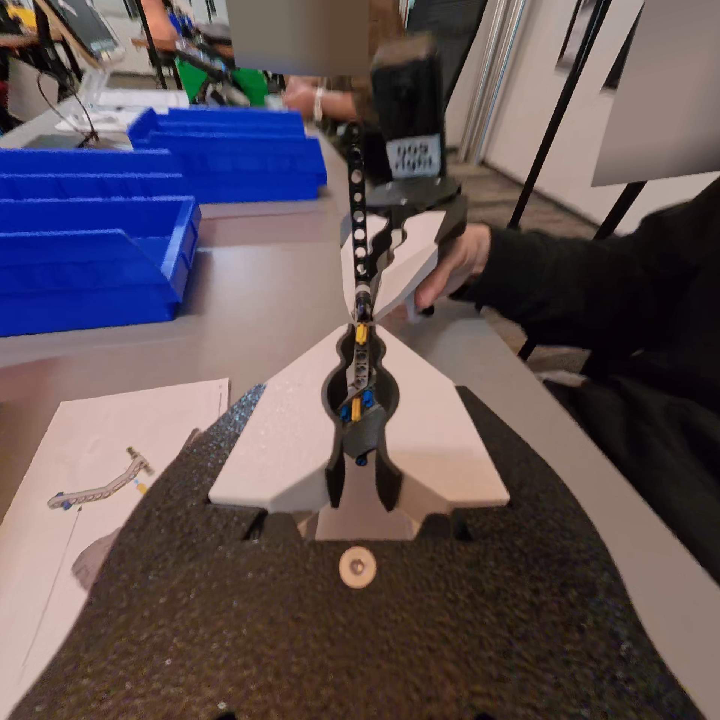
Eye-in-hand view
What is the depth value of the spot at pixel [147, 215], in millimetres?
That's 401 millimetres.
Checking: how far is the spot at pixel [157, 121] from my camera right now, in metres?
Estimated at 0.573 metres.
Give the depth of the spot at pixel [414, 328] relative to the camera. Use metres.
Looks like 0.333 metres.
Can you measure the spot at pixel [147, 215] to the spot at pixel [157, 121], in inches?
About 12.9 inches, straight-line.
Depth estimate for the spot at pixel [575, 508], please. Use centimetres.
Maybe 6.3 centimetres.
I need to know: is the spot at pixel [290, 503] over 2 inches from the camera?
yep
